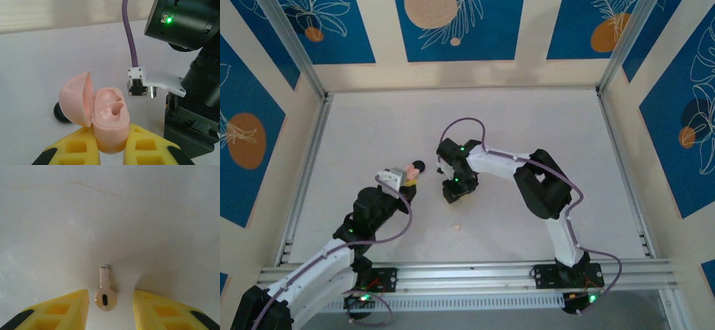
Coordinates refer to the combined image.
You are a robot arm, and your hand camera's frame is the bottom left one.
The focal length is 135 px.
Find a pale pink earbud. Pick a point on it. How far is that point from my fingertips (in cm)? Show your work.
Where the fingertips would meet: pixel (111, 295), depth ≈ 9.4 cm
Pale pink earbud: pixel (105, 295), depth ≈ 8.9 cm
Forward = object depth - fingertip depth = 8.9 - 9.4 = -0.5 cm
Right of the fingertips ≈ -0.4 cm
Down from the fingertips ≈ -0.2 cm
Straight-line distance = √(forward² + right² + down²) = √((-0.5)² + (-0.4)² + (-0.2)²) = 0.7 cm
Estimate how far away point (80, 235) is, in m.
0.084
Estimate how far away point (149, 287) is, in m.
0.085
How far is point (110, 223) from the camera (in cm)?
7.5
